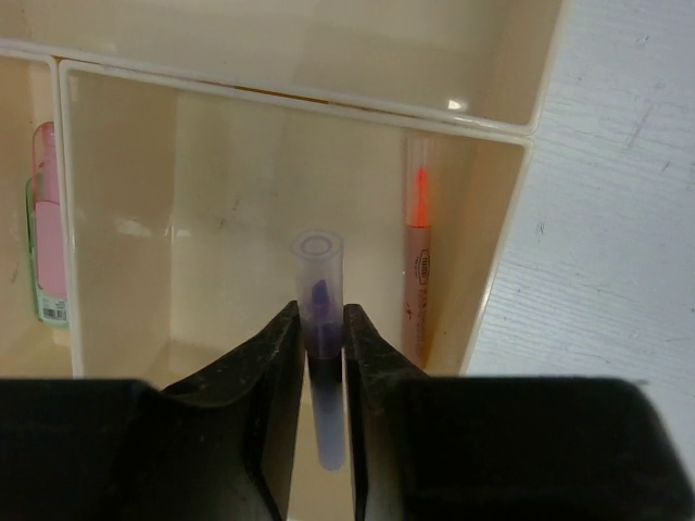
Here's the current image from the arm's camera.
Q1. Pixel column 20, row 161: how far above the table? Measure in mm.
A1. Its height is 18 millimetres.

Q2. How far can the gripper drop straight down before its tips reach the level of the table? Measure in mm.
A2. The tips are 71 millimetres up.

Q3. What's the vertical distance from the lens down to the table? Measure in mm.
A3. It's 205 millimetres up.

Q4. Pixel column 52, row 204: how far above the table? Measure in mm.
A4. Its height is 27 millimetres.

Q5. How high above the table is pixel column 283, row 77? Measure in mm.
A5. It's 0 millimetres up.

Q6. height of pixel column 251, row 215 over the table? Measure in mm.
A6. It's 0 millimetres up.

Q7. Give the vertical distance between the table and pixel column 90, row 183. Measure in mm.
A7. It's 62 millimetres up.

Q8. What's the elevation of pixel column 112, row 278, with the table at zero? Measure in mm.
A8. Its height is 49 millimetres.

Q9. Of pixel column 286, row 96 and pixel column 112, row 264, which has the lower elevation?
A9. Pixel column 112, row 264 is lower.

